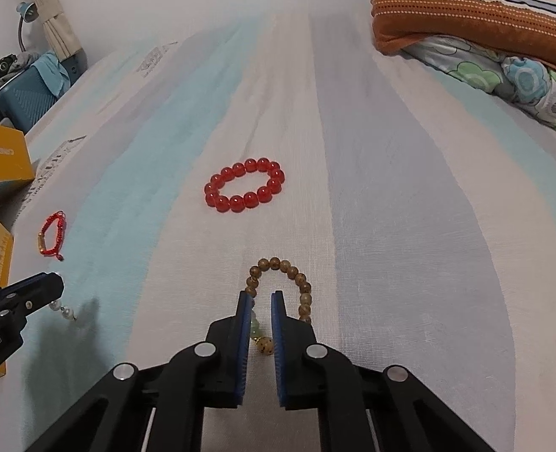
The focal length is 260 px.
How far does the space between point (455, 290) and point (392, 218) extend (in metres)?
0.083

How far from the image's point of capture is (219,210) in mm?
235

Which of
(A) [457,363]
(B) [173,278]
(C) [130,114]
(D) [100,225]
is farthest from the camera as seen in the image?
(C) [130,114]

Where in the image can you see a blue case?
(28, 95)

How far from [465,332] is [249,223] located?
0.198 m

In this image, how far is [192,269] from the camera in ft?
0.649

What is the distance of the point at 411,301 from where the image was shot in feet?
0.544

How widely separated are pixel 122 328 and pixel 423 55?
81.4 cm

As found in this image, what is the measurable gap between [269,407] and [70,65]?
1.474 metres

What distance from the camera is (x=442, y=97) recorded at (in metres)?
0.387

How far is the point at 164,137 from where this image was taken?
1.138 ft

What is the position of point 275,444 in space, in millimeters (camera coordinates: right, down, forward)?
(1, 131, 117)

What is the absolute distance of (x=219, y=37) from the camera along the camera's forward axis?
0.712m

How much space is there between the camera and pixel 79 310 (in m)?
0.177

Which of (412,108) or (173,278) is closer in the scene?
(173,278)

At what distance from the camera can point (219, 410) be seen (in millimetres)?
132

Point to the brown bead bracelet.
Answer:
(283, 279)

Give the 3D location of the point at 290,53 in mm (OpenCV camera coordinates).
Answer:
(37, -430, 549)

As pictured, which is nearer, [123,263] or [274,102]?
[123,263]
